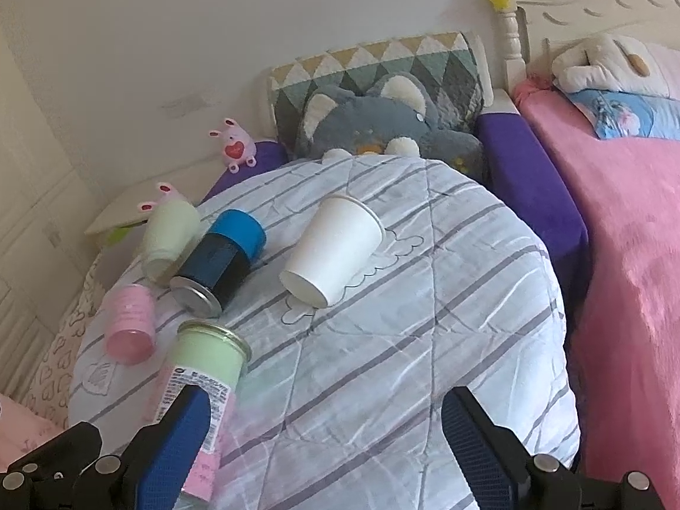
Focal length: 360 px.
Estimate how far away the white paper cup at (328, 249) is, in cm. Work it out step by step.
Physical size ≈ 6.1 cm
Opposite edges: (302, 234), (361, 269)
Size in the image = √((361 − 302)² + (269 − 234)²) = 69 px
Distance = focal length × physical size ÷ size in the image = 360 × 6.1 ÷ 69 = 31.8 cm
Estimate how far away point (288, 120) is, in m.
1.075
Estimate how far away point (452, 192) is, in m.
0.396
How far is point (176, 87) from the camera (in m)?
1.275
